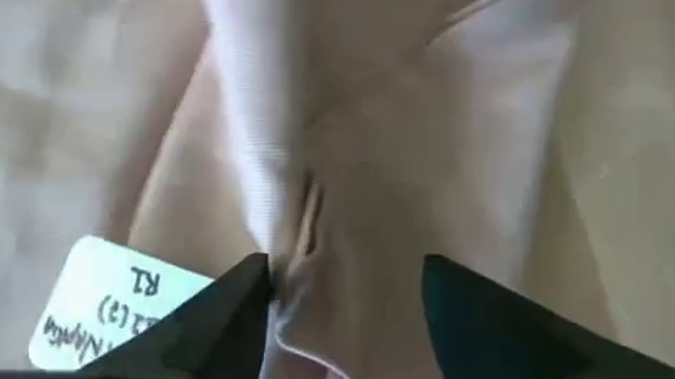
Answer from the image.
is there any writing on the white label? yes, there's dark writing on it, seen upside down.
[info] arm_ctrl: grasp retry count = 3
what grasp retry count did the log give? the log gave a grasp retry count of 3.
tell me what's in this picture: a close-up of rumpled pale pinkish-beige fabric with a white label at the lower left and two dark gripper fingers at the bottom.
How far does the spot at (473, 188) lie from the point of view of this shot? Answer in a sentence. The distance from the camera to the spot at (473, 188) comes out to 5.5 inches.
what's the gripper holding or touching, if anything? fingers open around a fold of cloth, no clear grip
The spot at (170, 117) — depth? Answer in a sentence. Seen from the camera, the spot at (170, 117) lies at a depth of 5.4 inches.
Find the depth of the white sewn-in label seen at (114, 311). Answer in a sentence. From where the picture was taken, the white sewn-in label seen at (114, 311) is about 4.5 inches away.
